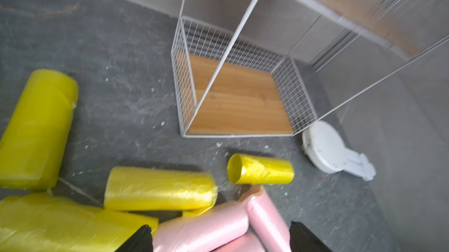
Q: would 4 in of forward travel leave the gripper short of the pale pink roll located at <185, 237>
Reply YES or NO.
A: NO
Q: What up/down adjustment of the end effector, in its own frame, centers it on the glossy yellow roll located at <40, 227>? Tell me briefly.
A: You'd move 1.9 in down.
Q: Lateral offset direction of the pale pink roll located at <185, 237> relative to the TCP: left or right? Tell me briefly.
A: My answer: left.
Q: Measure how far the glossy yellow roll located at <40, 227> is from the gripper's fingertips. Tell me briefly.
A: approx 7.0 in
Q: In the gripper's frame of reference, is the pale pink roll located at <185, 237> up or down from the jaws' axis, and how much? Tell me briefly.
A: Move the gripper 4.0 in down.
